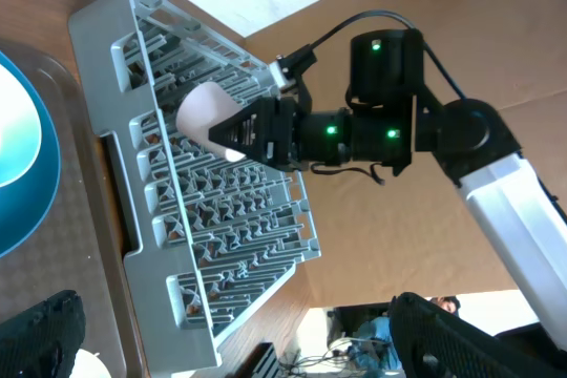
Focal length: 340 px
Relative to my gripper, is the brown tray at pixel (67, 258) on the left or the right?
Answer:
left
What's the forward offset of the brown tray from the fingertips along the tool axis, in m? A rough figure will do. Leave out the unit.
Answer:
0.21
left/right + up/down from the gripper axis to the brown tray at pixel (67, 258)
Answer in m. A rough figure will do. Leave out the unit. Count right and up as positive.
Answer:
(-0.18, -0.15)
